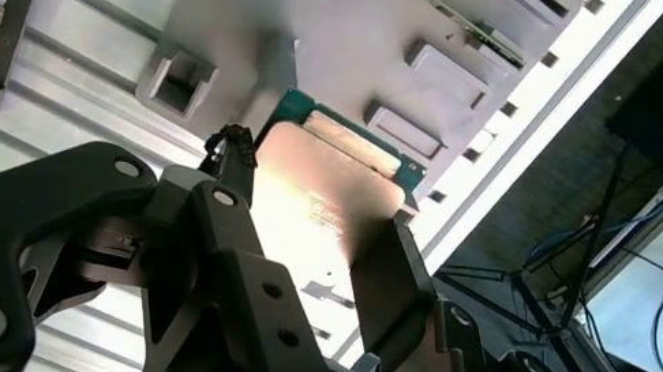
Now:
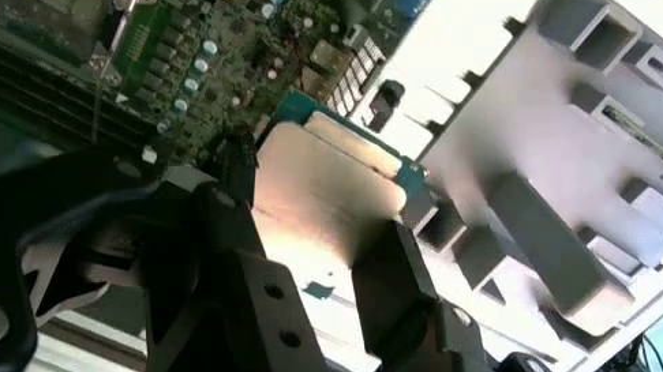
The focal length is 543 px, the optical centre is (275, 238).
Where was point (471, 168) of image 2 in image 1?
[227, 27]
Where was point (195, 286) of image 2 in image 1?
on the gripper
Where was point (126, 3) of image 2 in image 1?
out of view
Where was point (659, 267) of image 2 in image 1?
[472, 156]
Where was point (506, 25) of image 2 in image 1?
out of view
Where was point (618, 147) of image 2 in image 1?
out of view
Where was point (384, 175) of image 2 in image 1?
moved
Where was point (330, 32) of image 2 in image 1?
out of view
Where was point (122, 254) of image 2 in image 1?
on the gripper
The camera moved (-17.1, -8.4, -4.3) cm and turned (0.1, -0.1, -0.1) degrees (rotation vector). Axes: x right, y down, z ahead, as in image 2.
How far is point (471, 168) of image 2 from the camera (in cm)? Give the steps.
In image 1: (227, 27)
Lens distortion: small
With the camera's turn undone = (227, 27) rotated by (-0.1, 0.1, 0.1) degrees = (228, 28)
Disparity in x = 228 - 471 = -243 px
Pixels from centre = 228 - 275 = -47 px
Depth = (focal length × move right - pixels from centre × move ahead) / disparity = (543 × (-17.1) - (-47) × (-4.3)) / (-243) = (-9285.3 - 202.1) / (-243) = -9487.4 / (-243) = 39.0 cm
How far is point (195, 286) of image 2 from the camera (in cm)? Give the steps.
In image 1: it moves with the camera, so can't triangulate
Depth ≈ 10.2 cm
